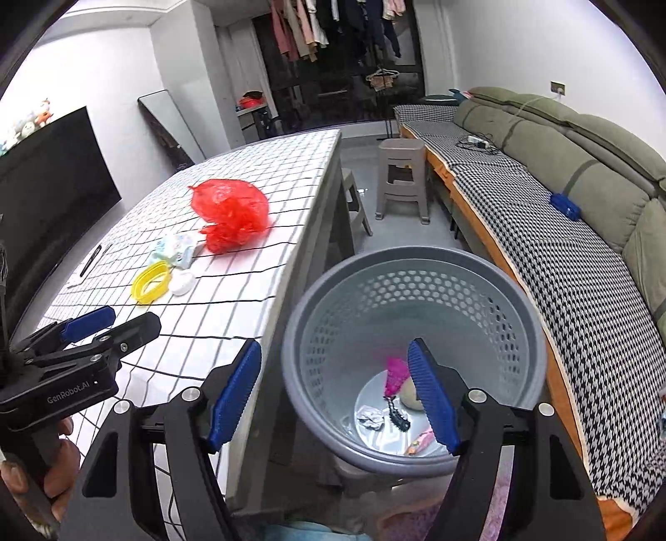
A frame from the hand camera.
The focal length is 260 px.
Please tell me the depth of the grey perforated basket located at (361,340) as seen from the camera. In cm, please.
38.3
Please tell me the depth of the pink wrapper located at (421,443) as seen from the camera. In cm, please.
32.6
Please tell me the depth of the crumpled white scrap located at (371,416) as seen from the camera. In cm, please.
38.9
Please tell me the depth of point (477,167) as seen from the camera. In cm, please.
107.6
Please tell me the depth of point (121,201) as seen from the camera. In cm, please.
132.9
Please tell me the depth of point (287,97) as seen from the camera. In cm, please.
290.3
